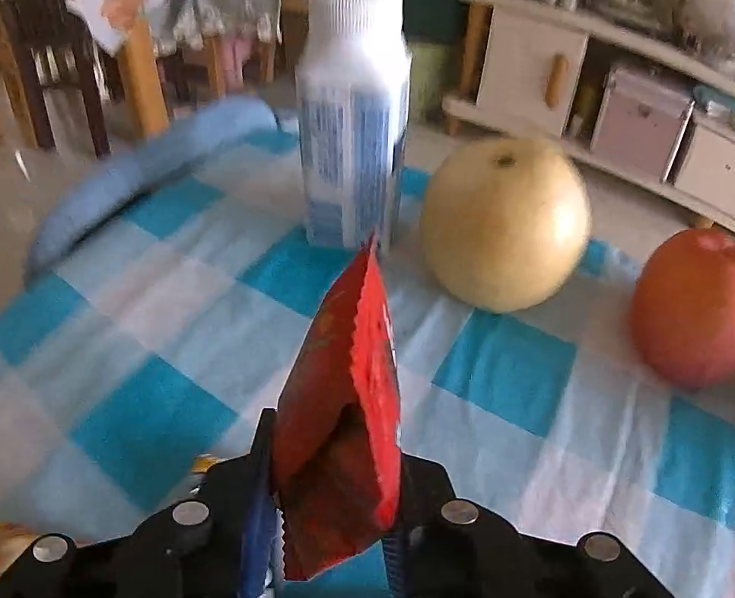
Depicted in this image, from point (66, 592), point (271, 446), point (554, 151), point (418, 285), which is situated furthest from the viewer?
point (418, 285)

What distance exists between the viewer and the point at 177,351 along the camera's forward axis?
0.651 ft

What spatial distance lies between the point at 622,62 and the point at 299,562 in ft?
3.940

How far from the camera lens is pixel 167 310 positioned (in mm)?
215

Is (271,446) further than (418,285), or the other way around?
(418,285)

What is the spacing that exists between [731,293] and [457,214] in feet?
0.432

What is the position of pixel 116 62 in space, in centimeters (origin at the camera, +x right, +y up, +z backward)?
(-69.3, 67.3, -105.8)

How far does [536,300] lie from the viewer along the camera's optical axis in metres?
0.206

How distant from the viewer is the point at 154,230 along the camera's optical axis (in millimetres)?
257

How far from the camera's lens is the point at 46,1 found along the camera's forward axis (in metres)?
0.830

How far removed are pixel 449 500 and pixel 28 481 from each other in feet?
0.563

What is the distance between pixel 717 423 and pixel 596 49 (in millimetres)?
1074

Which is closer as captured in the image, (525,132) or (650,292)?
(650,292)

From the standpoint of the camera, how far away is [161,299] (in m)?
0.220

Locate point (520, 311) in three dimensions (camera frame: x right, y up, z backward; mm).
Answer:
(76, -6, -225)

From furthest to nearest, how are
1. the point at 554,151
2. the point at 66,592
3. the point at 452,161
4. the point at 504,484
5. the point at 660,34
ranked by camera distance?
the point at 660,34, the point at 452,161, the point at 554,151, the point at 504,484, the point at 66,592

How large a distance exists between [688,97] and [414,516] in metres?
1.173

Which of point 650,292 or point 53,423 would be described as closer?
point 53,423

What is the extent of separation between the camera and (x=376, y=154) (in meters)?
0.202

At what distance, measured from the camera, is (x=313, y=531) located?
88 mm

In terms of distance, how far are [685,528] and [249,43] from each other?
1.763 metres

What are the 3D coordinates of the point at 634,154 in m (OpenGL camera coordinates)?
(0.657, 0.351, -0.972)

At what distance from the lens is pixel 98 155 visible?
118.0 centimetres
